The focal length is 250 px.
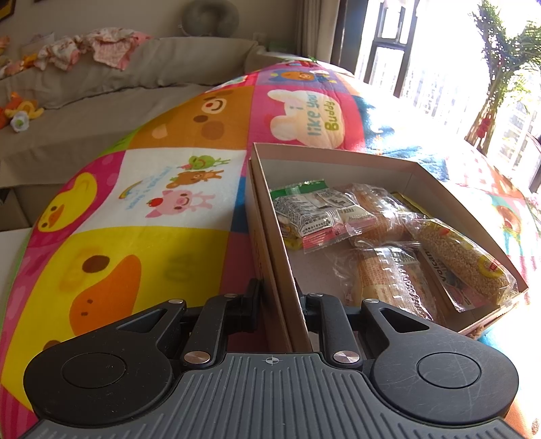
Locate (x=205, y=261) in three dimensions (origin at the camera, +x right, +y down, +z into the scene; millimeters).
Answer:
(-54, 30, 193)

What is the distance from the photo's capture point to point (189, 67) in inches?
41.65

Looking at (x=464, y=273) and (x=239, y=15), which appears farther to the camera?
(x=239, y=15)

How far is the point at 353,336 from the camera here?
0.222ft

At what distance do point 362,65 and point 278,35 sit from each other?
259.5 cm

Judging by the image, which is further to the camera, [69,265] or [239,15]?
[239,15]

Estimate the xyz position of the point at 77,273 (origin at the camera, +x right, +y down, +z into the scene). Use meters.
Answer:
(-0.171, 0.043, 0.168)

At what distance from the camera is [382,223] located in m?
0.197

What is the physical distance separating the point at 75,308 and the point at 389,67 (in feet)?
11.946

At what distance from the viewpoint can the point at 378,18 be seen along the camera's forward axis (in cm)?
237.3

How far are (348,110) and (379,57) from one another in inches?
132.50

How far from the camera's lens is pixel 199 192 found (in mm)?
269

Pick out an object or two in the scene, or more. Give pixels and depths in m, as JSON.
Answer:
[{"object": "cartoon blanket", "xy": [141, 209], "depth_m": 0.243}, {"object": "shallow cardboard box", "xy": [338, 162], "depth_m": 0.242}]

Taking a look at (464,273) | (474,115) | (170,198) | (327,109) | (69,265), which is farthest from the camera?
(474,115)

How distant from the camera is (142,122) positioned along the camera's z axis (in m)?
0.652

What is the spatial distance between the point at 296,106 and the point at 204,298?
0.366 meters

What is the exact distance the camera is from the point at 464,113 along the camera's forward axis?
67.38 inches

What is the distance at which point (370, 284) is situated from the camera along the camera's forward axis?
160 millimetres
